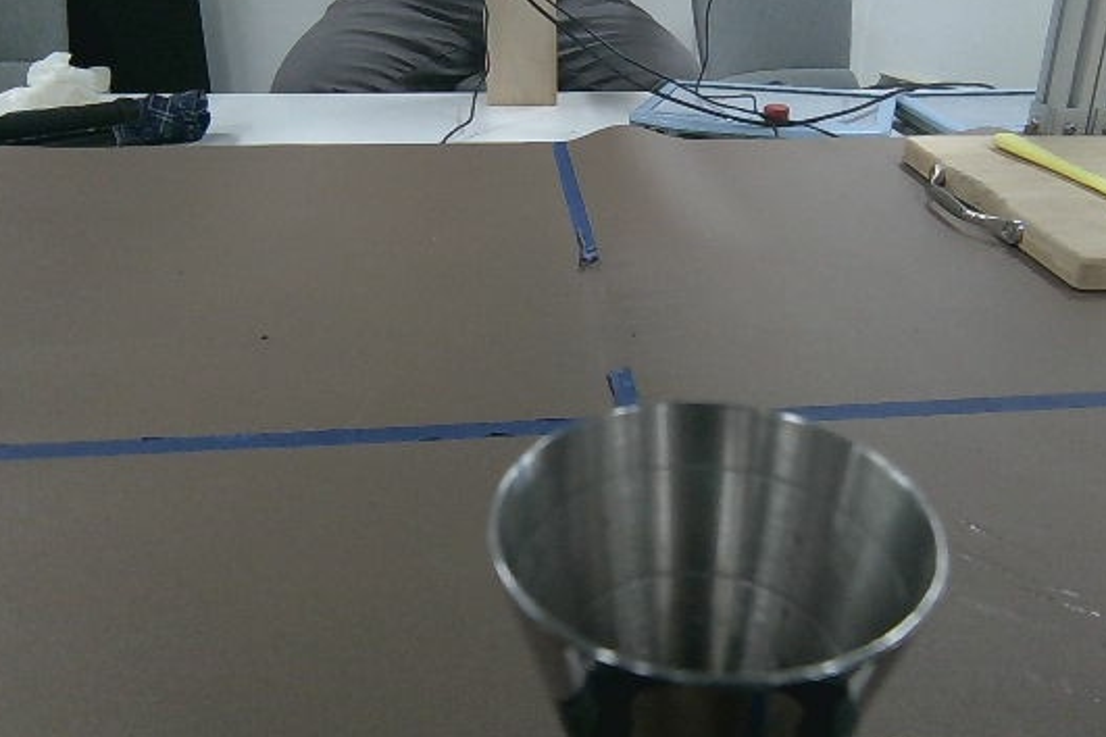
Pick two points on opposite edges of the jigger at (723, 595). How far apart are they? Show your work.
Physical size: about 4.4 cm
Endpoints: (511, 595), (938, 595)
Size in the image = 938 - 511 = 427 px
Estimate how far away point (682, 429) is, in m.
0.13
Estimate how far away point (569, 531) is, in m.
0.12
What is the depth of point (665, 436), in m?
0.13
